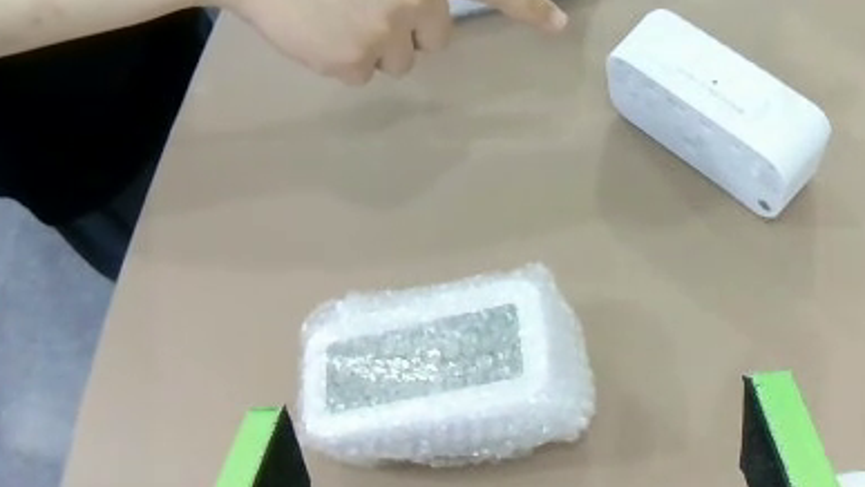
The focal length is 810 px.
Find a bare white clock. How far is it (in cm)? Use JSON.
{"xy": [716, 106], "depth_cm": 44.6}
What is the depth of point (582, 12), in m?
0.58
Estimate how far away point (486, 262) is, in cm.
49.8
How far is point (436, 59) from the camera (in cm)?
57.9
